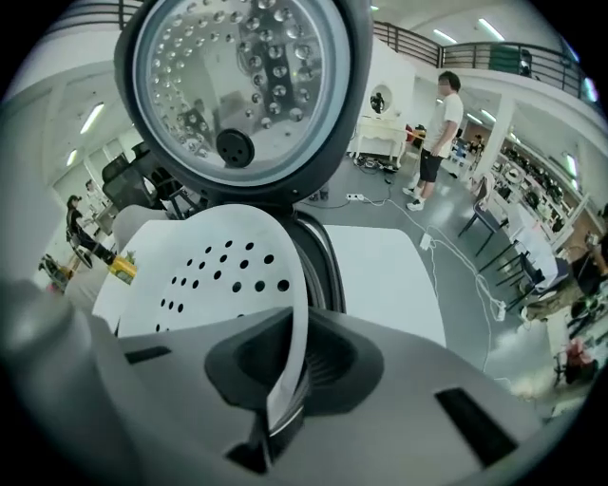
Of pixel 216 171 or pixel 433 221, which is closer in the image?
pixel 216 171

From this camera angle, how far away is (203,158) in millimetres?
156

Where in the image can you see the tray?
(214,270)

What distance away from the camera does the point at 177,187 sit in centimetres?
121.6

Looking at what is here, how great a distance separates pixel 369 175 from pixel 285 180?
2.577 meters

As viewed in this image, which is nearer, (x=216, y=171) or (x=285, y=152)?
(x=285, y=152)

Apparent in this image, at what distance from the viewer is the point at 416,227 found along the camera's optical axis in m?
1.412

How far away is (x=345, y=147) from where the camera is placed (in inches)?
4.63

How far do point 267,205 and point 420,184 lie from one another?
2.344 meters

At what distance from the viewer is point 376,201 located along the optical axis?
5.654ft

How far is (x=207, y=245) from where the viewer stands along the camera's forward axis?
14.4 centimetres

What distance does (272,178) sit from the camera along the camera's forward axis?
0.155 meters

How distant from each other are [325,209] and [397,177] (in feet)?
5.649

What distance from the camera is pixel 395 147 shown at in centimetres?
248.5

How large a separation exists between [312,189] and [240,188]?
94mm

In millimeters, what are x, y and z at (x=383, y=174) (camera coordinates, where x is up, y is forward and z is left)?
(1164, 2247, -1441)

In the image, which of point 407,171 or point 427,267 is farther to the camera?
point 407,171

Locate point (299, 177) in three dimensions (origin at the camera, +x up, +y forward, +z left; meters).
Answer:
(0.065, 0.144, 0.003)
